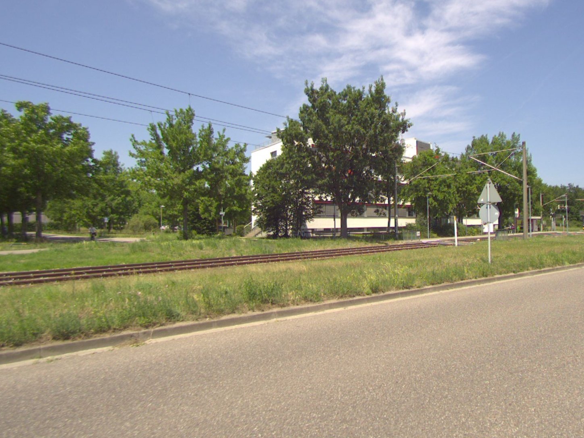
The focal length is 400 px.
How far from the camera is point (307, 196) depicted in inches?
1565

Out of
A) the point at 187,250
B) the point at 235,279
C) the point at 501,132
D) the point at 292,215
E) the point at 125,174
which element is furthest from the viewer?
the point at 501,132

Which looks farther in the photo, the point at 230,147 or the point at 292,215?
the point at 292,215

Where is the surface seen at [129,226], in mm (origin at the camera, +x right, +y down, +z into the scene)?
(-22989, 1073, 59059)

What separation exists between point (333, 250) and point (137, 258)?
39.4 ft

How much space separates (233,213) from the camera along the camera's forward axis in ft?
164

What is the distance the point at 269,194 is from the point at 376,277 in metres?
29.2

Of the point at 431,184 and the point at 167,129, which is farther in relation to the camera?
the point at 431,184

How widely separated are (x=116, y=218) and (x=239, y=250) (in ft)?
164

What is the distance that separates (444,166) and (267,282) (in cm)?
4129

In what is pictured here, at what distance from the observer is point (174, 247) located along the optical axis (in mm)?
22150

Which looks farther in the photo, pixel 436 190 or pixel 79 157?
pixel 436 190

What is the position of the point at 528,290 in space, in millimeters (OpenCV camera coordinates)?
(5433, 1573, 8779)

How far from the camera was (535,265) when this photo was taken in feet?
39.9

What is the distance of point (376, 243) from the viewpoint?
32.2 meters

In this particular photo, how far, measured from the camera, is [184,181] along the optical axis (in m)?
31.2

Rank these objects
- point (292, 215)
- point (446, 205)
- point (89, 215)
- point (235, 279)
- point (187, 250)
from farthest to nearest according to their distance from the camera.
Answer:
point (89, 215), point (446, 205), point (292, 215), point (187, 250), point (235, 279)

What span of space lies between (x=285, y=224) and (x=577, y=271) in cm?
2902

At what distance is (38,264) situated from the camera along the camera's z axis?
16621 mm

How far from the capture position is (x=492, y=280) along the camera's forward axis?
399 inches

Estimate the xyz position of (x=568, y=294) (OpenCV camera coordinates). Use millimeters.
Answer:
(5849, 1531, 8034)

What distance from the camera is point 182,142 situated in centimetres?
3100

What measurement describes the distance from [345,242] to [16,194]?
3541 centimetres
